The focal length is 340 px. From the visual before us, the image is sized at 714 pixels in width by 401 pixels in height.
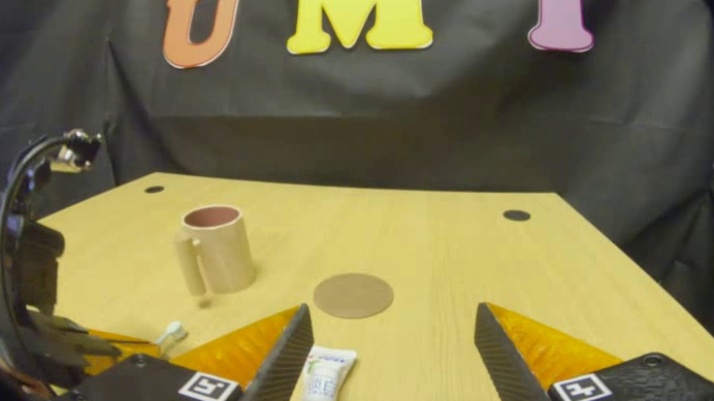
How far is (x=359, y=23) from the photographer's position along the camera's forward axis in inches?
26.62

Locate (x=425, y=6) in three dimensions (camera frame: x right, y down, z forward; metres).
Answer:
(0.143, -0.495, 0.611)

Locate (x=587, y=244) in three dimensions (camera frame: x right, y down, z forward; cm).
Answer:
(36.7, 9.6, 43.4)

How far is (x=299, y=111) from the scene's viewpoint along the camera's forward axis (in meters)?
0.779

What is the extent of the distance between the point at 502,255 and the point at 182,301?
0.450m

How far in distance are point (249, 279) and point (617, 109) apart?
0.795 meters

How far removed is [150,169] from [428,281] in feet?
3.511

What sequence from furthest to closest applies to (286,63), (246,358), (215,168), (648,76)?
(215,168), (286,63), (648,76), (246,358)

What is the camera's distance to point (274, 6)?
0.717 meters

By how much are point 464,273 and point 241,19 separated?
2.966 feet

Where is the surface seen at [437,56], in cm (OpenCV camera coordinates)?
(17.2, -35.8, 64.2)

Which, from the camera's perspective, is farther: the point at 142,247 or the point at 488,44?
the point at 488,44

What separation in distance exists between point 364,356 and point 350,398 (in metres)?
0.059

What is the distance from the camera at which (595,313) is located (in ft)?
0.927

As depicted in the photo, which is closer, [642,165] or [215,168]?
[642,165]

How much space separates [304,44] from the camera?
28.92 inches

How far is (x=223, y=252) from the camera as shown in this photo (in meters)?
0.357

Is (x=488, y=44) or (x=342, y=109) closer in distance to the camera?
(x=488, y=44)

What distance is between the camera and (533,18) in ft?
1.722

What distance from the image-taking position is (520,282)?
37.5 cm

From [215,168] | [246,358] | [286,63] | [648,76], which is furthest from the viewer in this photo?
[215,168]

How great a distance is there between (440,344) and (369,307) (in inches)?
3.79

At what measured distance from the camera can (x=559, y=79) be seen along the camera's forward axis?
1.849 feet
